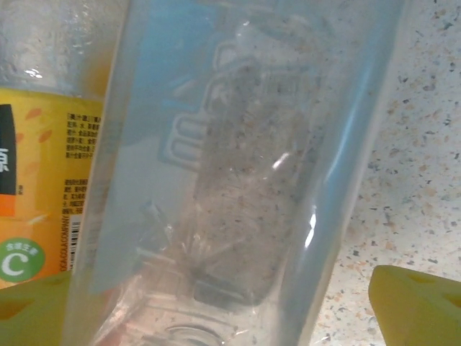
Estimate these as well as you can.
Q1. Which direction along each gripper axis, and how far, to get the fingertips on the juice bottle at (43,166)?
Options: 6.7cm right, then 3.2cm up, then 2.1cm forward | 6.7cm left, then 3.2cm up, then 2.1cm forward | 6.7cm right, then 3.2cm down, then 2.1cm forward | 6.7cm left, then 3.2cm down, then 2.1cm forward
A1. 6.7cm left, then 3.2cm up, then 2.1cm forward

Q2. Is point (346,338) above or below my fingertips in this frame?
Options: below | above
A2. below

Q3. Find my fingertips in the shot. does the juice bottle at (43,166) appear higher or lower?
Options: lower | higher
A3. higher

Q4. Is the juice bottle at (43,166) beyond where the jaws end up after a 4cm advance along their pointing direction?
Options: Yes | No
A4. No

